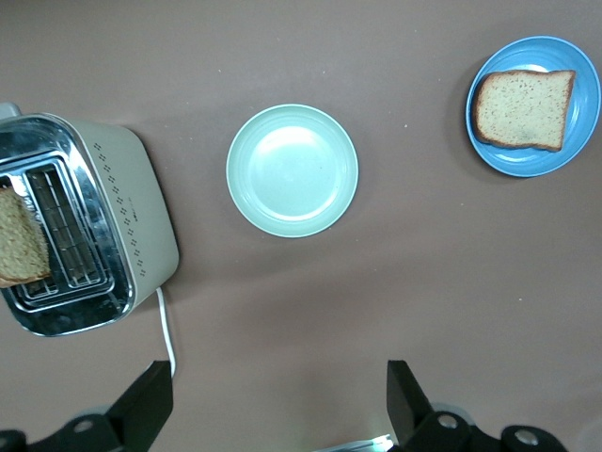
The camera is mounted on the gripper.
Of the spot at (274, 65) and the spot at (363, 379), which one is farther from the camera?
the spot at (363, 379)
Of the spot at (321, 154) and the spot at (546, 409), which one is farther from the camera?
the spot at (546, 409)
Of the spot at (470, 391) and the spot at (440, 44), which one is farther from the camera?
the spot at (470, 391)
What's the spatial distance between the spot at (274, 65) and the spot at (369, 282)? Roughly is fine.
0.37 meters
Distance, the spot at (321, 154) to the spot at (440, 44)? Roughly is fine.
0.24 meters
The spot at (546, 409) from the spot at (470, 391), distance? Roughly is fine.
0.14 meters
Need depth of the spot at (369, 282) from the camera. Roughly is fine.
0.61 meters
